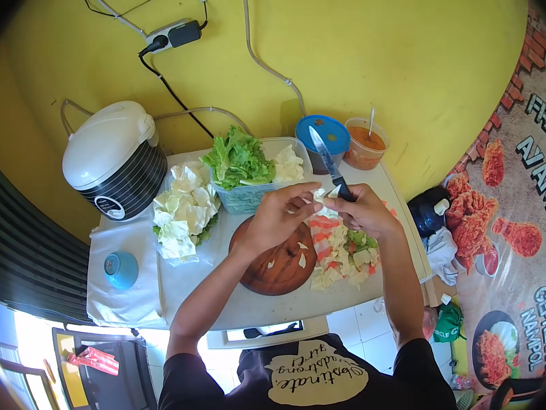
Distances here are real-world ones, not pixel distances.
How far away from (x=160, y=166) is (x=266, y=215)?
339 mm

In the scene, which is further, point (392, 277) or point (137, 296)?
point (137, 296)

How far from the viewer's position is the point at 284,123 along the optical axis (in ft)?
2.18

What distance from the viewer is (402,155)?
2.866 ft

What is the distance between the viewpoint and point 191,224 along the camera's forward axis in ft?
1.33

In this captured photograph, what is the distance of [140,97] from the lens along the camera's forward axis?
1.492ft

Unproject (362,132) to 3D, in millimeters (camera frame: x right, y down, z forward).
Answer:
(287, -234, 605)

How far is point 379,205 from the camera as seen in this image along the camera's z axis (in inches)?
12.47

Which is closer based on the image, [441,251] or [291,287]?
[291,287]

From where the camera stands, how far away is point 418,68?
58.1 cm

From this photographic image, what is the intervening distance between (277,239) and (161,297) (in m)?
0.32

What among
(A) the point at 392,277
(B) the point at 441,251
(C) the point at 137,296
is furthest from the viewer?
(B) the point at 441,251

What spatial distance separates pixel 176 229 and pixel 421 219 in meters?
1.50

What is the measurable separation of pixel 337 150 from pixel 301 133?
10.8 centimetres

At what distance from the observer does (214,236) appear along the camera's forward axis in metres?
0.46

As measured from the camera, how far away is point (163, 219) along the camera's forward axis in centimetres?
40.7

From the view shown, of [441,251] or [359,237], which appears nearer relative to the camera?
[359,237]

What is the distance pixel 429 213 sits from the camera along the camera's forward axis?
1170 millimetres

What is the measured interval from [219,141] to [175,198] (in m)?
0.15

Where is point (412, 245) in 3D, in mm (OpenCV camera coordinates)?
(381, 112, 477)

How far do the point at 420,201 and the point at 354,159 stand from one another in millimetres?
1049

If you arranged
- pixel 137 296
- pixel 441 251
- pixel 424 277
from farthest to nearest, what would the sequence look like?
pixel 441 251, pixel 424 277, pixel 137 296

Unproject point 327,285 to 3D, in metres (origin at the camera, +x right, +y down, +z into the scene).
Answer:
(0.117, 0.175, 0.423)
